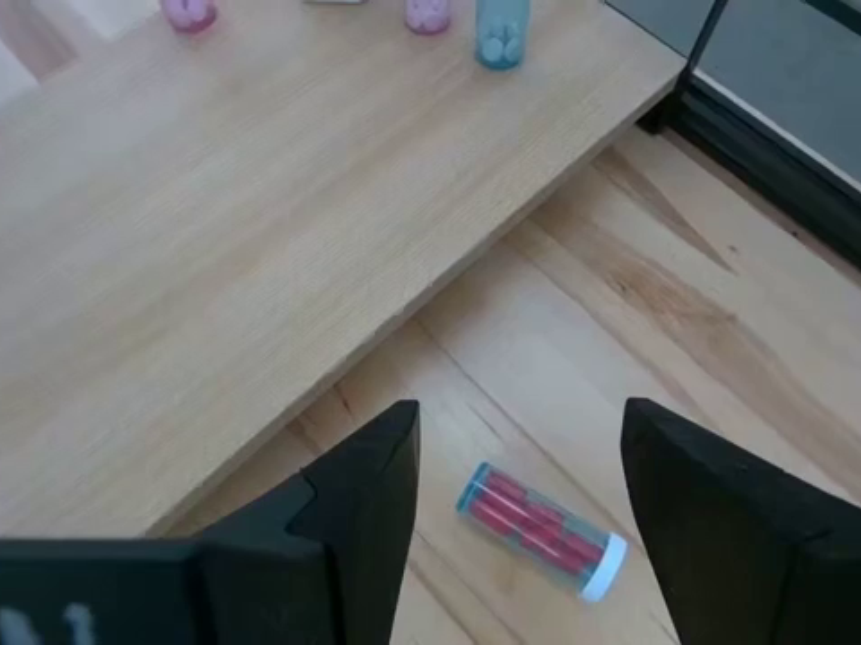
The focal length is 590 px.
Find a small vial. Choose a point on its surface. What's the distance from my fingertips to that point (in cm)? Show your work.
Where the fingertips would meet: at (526, 423), depth ≈ 10.9 cm
Small vial: at (578, 552), depth ≈ 21.6 cm
Ahead = object depth - fingertip depth = 21.6 - 10.9 = 10.7 cm
Right of the fingertips ≈ 3.0 cm
Down from the fingertips ≈ 6.6 cm
Straight-line distance = √(ahead² + right² + down²) = √(10.7² + 3.0² + 6.6²) = 12.9 cm
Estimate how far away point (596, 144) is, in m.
0.254
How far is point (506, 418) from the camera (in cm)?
25.3
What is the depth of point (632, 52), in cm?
27.2
